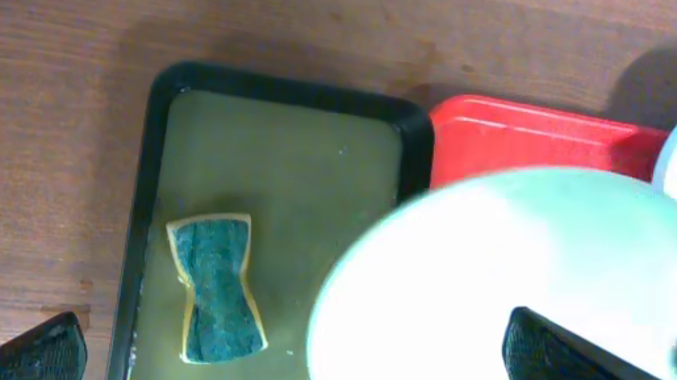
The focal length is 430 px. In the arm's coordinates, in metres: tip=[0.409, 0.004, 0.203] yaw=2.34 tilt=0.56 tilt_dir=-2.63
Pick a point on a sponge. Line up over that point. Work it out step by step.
Sponge: pixel (224, 335)
Where the gripper would land: (249, 259)
Error right in the image ≈ -0.016 m
Error up in the image ≈ -0.050 m
Image right, in the arm's axes = (cos(yaw), sin(yaw)) = (cos(2.34), sin(2.34)) = (-0.696, 0.718)
Image up, in the arm's axes = (-sin(yaw), cos(yaw)) = (-0.718, -0.696)
Move = error right × image right + error up × image up = -0.016 × (-0.696, 0.718) + (-0.050) × (-0.718, -0.696) = (0.047, 0.023) m
Target = tip + move = (0.409, 0.004) + (0.047, 0.023) = (0.456, 0.027) m
Length of the move = √(0.047² + 0.023²) = 0.052 m
Lined up before the move (within 0.02 m)? 0.052 ≥ 0.02, so no
